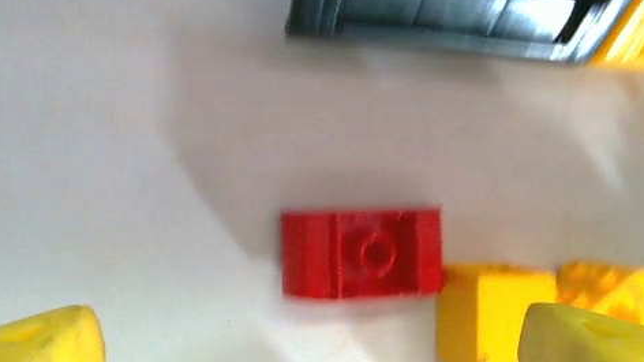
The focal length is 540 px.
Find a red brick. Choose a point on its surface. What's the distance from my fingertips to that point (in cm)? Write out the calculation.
Where the fingertips would meet: at (311, 332), depth ≈ 9.4 cm
Red brick: at (359, 252), depth ≈ 18.9 cm
Forward = object depth - fingertip depth = 18.9 - 9.4 = 9.5 cm
Right of the fingertips ≈ 1.9 cm
Down from the fingertips ≈ 0.7 cm
Straight-line distance = sqrt(forward^2 + right^2 + down^2) = sqrt(9.5^2 + 1.9^2 + 0.7^2) = 9.7 cm
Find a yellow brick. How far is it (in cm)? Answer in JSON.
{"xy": [491, 318], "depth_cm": 18.9}
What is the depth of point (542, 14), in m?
0.19
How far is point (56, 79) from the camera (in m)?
0.19
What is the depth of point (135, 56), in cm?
20.1
